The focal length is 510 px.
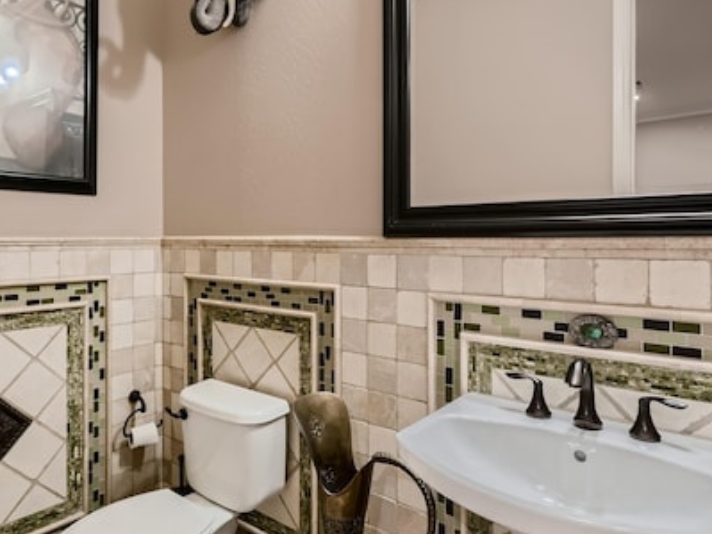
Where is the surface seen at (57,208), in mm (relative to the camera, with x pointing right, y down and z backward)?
(-1039, -205, -1675)

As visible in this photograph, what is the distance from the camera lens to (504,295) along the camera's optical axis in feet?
4.04

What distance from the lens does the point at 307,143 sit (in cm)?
158

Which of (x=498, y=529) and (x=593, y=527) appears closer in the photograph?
(x=593, y=527)

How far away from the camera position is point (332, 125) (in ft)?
5.00

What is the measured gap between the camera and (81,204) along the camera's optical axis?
174cm

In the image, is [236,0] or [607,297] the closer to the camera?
[607,297]

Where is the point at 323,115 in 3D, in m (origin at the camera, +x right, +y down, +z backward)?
(-0.10, -0.47, -1.54)

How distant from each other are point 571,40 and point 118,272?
1625 millimetres

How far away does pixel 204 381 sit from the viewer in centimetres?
182

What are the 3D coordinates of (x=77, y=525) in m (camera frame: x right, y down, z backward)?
(-0.80, 0.73, -1.41)

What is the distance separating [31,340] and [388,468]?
47.9 inches

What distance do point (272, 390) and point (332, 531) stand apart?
483mm

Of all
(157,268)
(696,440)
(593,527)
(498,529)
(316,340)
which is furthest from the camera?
(157,268)

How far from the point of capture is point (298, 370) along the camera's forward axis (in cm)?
161

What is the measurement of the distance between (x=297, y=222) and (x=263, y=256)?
0.57 feet

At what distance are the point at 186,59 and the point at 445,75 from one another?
1.10 m

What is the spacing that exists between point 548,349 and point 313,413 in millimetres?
620

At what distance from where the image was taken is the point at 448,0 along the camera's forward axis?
1309 mm

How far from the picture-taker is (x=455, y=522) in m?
1.33

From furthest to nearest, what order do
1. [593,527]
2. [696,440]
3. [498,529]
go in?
1. [498,529]
2. [696,440]
3. [593,527]

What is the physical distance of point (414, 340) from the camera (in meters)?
1.37
